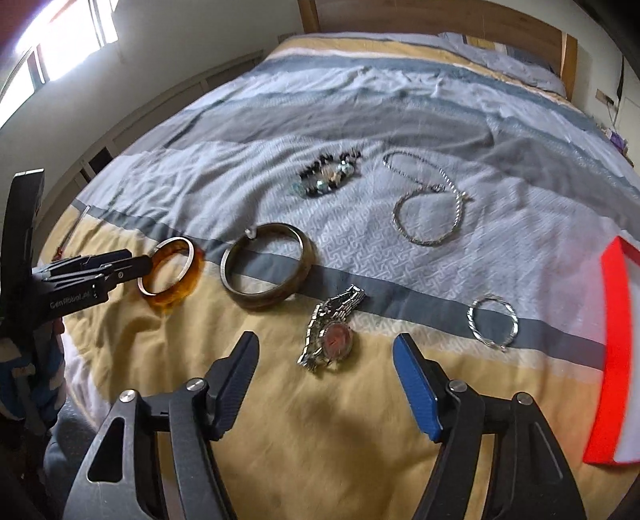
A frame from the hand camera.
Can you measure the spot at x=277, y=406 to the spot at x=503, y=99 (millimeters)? about 770 mm
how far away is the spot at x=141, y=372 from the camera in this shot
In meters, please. about 0.141 m
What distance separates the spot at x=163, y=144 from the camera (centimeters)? about 41.0 cm
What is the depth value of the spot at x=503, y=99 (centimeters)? about 39.3 cm
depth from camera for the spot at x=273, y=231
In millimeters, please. about 203 mm
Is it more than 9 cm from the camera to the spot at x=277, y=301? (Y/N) Y
